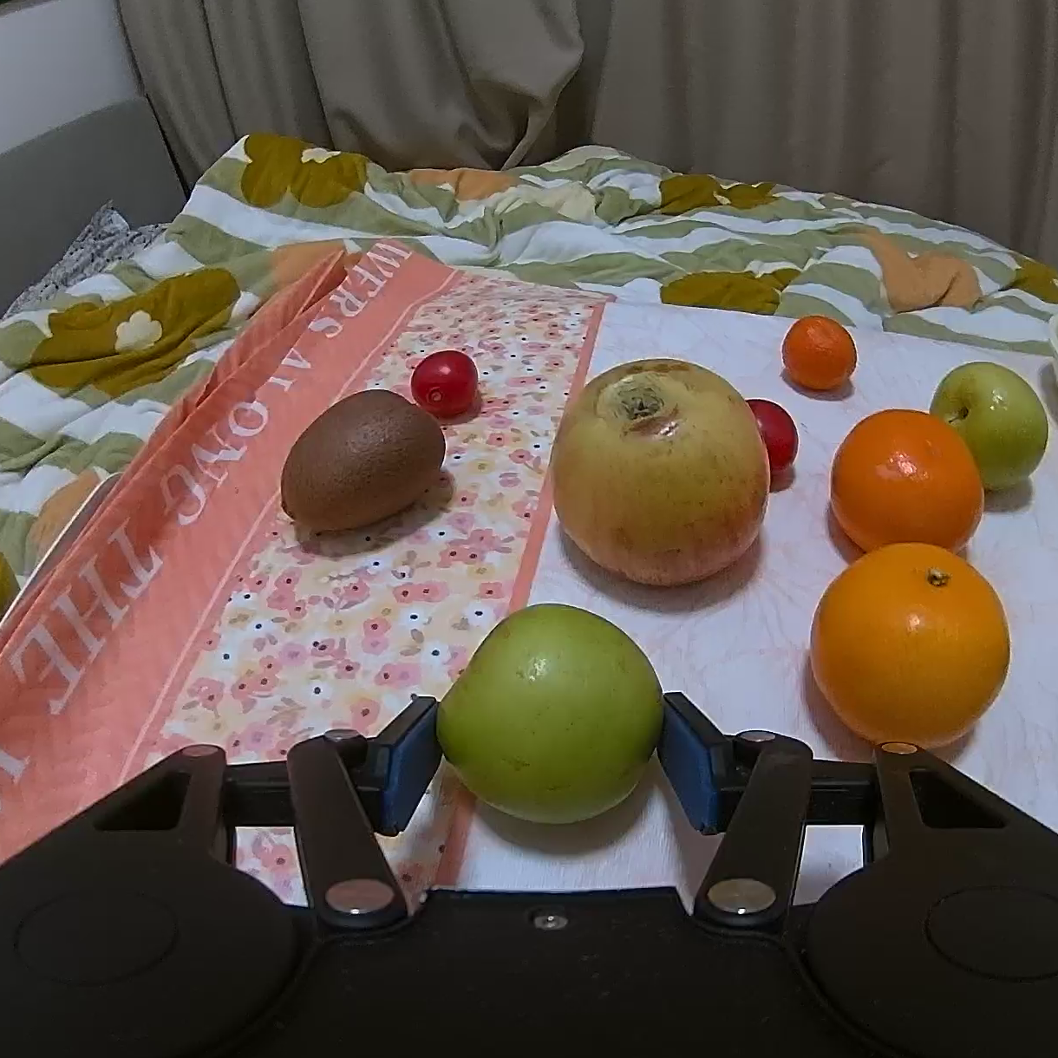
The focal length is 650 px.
If the brown kiwi at (369, 453) is going to bump into the green apple at (548, 723) by moving sideways, it has to move which way in the picture, left or right?

right

Which half, top or bottom, does the pink floral cloth at (331, 630) occupy after the frame is given a three-quarter turn anticlockwise?

top

Does the brown kiwi at (369, 453) sit sideways between the green apple at (548, 723) and the image's right edge?

no

Moving your eyes downward from the top of the picture, which do you hit first: the green apple at (548, 723) or the small red fruit at (447, 379)?

the small red fruit

